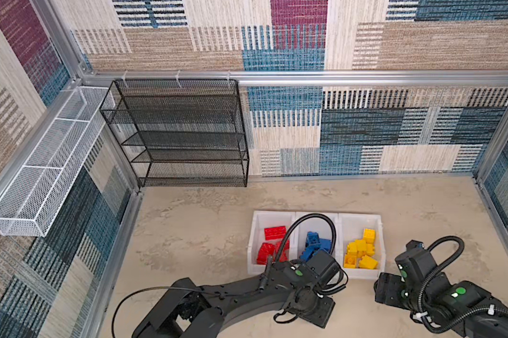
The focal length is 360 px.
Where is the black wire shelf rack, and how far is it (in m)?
(174, 132), 1.118 m
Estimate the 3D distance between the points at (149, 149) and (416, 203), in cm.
86.8
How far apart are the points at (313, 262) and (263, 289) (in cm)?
18.2
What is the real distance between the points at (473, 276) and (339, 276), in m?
0.466
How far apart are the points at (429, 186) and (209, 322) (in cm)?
96.2
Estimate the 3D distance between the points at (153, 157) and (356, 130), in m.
0.655
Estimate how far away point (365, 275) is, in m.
0.957
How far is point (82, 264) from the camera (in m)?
0.960
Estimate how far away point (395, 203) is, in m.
1.165
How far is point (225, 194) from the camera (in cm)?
119.0
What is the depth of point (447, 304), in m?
0.590
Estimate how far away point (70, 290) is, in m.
0.905
